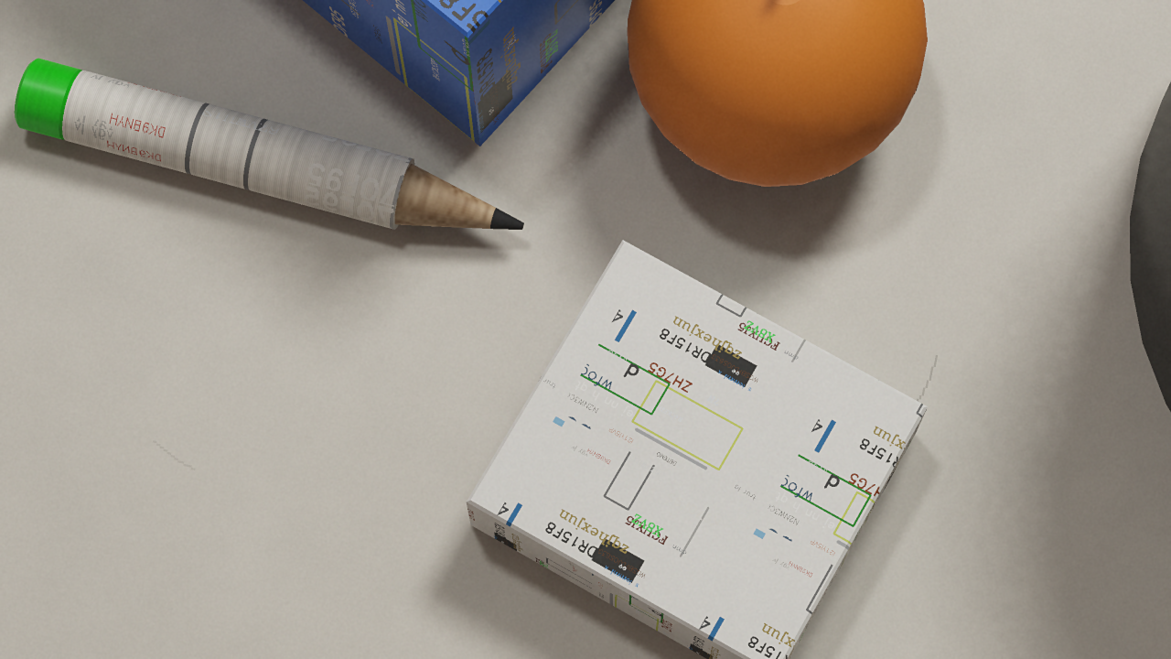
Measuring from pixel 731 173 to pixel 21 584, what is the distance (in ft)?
0.673

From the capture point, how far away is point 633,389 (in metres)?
0.714

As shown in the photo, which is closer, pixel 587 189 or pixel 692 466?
pixel 692 466

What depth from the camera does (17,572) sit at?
73.2cm

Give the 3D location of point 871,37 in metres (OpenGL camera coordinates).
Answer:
(0.069, 0.070, -0.702)

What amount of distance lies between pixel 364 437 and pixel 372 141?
0.080 metres

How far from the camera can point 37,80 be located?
74.7 cm

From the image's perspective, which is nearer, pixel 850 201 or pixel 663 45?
pixel 663 45

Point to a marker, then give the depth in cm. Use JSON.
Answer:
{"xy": [243, 150], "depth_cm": 74.2}

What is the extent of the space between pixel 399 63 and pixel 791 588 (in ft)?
0.561

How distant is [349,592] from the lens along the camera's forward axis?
0.730 metres

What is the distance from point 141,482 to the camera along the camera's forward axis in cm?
73.8

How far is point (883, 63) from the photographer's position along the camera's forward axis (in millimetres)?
706

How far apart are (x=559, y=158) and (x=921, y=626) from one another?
0.153 meters

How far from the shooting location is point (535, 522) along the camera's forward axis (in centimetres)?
70.5

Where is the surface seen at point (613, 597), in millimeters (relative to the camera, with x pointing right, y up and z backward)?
(7, -66, -717)

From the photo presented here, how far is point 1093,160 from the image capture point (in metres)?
0.760
